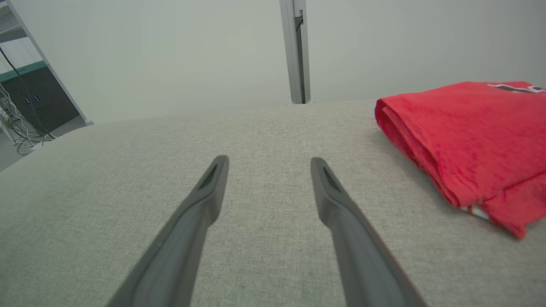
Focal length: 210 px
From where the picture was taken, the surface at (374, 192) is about 191 mm away.
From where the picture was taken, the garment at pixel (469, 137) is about 175 mm away.
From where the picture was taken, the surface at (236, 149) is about 282 mm away.
